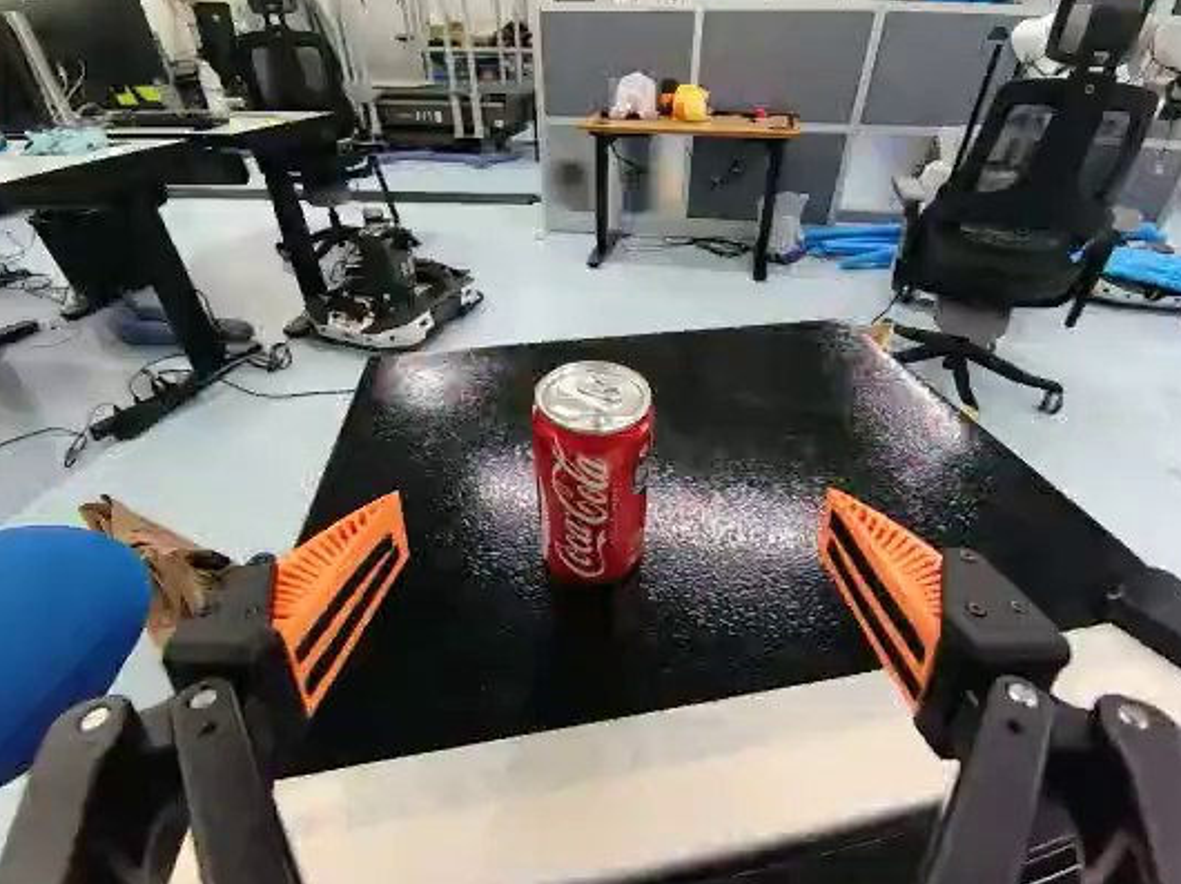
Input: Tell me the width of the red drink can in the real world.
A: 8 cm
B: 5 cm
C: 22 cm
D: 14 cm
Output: B
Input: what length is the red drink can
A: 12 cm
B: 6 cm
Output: A
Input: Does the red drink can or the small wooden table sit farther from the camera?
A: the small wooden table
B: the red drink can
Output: A
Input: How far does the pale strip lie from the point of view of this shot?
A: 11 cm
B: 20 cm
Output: B
